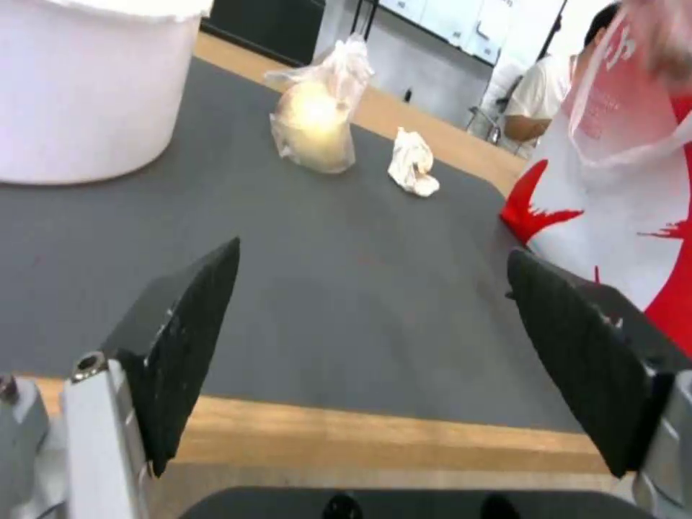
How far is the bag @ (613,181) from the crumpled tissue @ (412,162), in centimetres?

20.6 cm

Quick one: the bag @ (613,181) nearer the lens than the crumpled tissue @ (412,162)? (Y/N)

Y

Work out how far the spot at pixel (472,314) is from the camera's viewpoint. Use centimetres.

30.8 cm

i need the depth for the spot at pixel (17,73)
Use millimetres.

164 mm

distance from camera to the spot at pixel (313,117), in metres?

0.343 m

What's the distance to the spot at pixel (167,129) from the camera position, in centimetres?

26.2 cm

